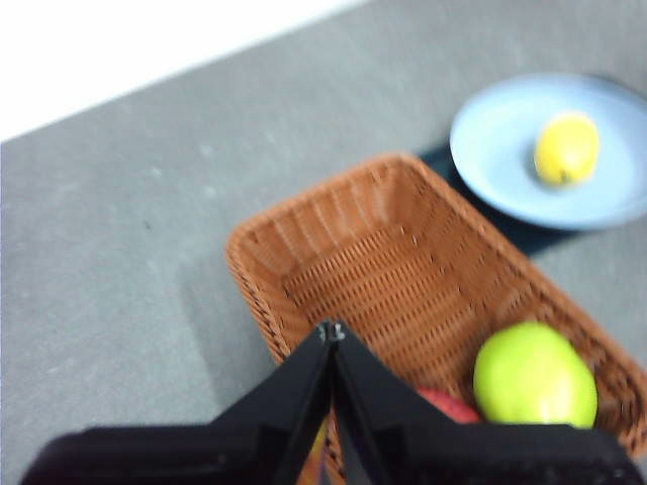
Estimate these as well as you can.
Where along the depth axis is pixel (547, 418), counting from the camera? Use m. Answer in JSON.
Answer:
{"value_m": 0.256}
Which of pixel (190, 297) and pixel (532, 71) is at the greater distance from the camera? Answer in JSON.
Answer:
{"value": "pixel (532, 71)"}
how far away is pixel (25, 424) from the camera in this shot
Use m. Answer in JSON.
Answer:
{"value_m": 0.387}
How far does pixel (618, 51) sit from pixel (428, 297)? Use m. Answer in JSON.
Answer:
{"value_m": 0.426}
